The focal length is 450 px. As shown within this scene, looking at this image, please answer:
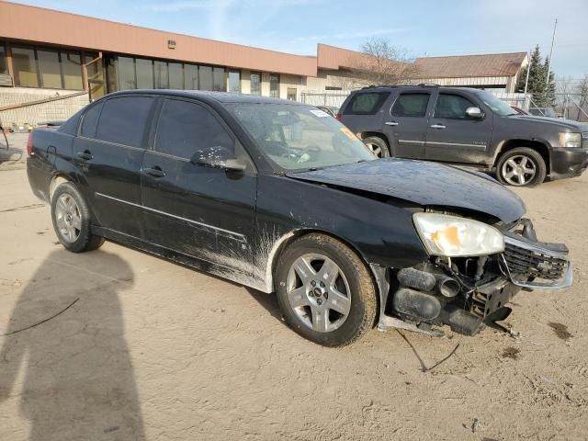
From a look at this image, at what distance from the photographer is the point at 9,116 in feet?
65.2

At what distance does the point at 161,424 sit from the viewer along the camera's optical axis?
2.31m

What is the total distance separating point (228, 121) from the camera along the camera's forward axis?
11.4 ft

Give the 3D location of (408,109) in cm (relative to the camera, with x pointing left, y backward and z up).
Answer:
(-232, -919, 225)

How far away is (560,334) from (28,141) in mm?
5537

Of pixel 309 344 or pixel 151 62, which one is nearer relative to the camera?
pixel 309 344

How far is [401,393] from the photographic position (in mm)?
2625

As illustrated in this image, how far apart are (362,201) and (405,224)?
31cm

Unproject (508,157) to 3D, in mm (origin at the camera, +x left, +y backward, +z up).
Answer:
(-4034, -8508, 1183)

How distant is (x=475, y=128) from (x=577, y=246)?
387 centimetres

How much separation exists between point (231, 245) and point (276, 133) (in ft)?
3.25

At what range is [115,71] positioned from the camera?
79.8 ft

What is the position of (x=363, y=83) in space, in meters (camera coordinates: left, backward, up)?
(-5.79, -37.75, 11.46)

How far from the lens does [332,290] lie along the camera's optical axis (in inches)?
116

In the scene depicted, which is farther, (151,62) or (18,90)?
(151,62)

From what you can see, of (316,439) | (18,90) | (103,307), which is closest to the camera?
(316,439)

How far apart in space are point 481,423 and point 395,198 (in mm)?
1319

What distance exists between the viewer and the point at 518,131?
824 cm

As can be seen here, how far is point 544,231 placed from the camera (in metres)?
5.86

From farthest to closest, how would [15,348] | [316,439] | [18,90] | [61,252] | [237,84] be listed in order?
[237,84]
[18,90]
[61,252]
[15,348]
[316,439]

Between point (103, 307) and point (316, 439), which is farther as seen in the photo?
point (103, 307)

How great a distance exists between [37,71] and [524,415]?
976 inches

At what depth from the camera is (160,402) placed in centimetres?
248
